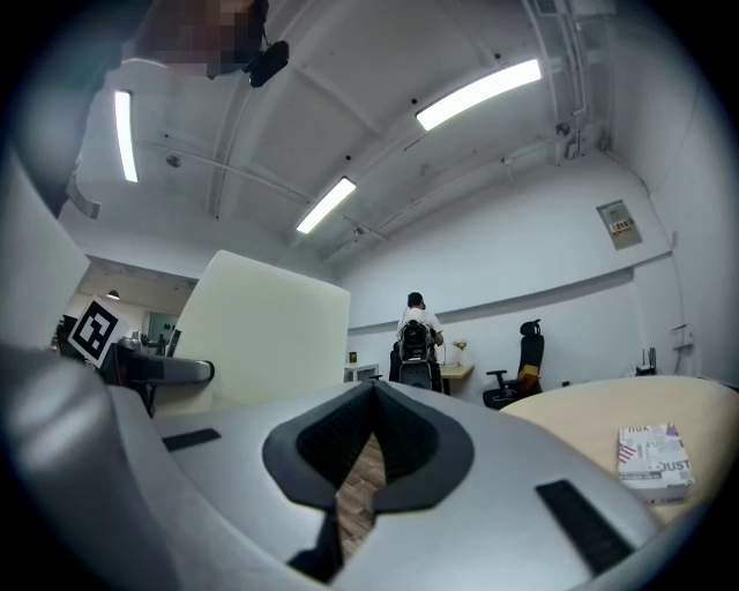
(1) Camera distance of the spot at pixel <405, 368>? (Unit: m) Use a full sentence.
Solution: The distance between the lens and the spot at pixel <405, 368> is 1.61m.
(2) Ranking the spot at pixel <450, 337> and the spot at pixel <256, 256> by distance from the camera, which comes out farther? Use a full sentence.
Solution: Looking at the spot at pixel <450, 337> and the spot at pixel <256, 256>, the one further back is the spot at pixel <256, 256>.
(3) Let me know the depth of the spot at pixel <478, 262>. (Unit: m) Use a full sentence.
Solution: Relative to the camera, the spot at pixel <478, 262> sits at a depth of 2.01m.
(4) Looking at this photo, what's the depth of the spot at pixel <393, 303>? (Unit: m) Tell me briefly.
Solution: The spot at pixel <393, 303> is at a depth of 2.91m.
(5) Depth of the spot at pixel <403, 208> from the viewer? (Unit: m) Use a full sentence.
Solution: Looking through the camera, the spot at pixel <403, 208> is about 2.45m away.
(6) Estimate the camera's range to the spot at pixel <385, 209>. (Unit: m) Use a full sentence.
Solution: Relative to the camera, the spot at pixel <385, 209> sits at a depth of 2.70m.
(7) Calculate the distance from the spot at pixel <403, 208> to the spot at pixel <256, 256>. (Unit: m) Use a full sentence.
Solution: The spot at pixel <403, 208> and the spot at pixel <256, 256> sit about 2.87m from each other.
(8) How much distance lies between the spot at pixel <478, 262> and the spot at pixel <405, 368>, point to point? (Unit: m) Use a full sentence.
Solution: A string stretched from the spot at pixel <478, 262> to the spot at pixel <405, 368> would measure 1.59m.
